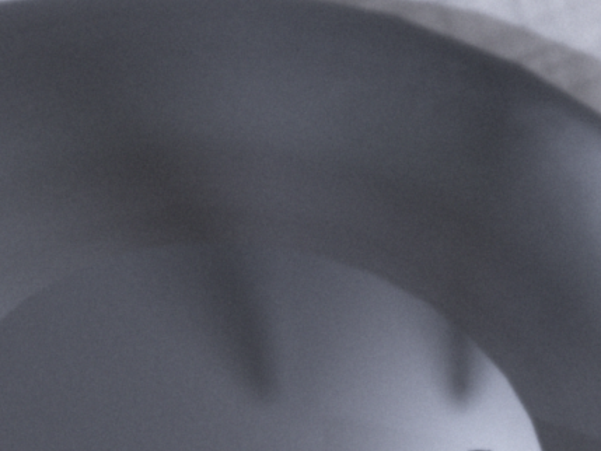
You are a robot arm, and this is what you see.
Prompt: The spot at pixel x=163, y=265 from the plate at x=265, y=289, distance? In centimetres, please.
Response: 1.5 centimetres

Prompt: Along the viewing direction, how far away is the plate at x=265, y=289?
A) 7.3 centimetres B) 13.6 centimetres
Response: B

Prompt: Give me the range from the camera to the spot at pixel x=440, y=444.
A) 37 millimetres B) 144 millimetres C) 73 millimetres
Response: B

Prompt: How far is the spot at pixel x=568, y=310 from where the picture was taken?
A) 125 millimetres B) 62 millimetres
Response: A

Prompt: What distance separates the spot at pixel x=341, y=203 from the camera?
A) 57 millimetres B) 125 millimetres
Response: B

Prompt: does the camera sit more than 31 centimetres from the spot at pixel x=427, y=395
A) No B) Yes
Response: A

